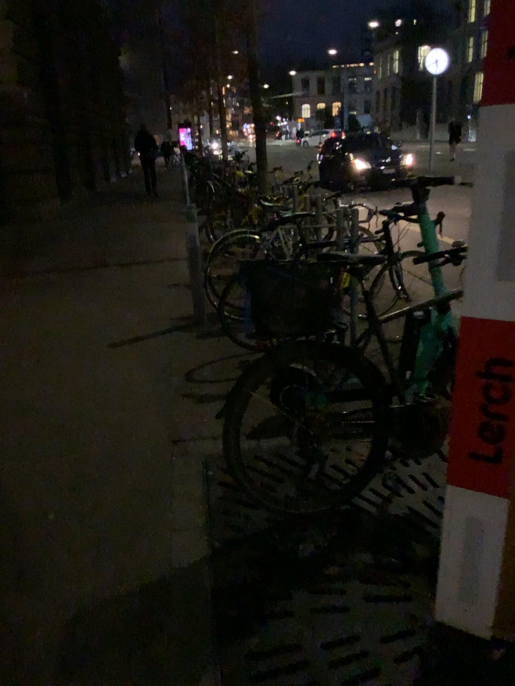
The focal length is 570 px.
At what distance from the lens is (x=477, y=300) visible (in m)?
1.43

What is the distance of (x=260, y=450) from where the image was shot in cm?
261

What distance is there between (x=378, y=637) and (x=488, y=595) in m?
0.35

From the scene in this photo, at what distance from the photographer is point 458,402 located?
1549 millimetres

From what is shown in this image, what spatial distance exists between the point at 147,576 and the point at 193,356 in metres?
2.07

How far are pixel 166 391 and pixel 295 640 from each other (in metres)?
1.87

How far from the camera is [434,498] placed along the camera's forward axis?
2367 mm

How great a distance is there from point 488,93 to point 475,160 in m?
0.15

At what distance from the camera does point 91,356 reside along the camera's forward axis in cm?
396

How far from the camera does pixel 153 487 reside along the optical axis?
8.11 feet

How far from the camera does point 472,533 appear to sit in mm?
1641

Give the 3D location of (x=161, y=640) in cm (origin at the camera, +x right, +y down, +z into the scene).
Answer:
(-29, 92, 171)

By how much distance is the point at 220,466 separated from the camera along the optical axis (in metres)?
2.62

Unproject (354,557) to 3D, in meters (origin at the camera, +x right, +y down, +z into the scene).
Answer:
(0.35, 0.80, 2.05)

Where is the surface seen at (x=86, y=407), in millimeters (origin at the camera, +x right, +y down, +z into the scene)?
(-963, 406, 3207)

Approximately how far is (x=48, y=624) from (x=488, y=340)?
1.56 meters

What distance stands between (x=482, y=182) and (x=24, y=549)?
6.39 feet

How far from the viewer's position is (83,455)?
2723 millimetres
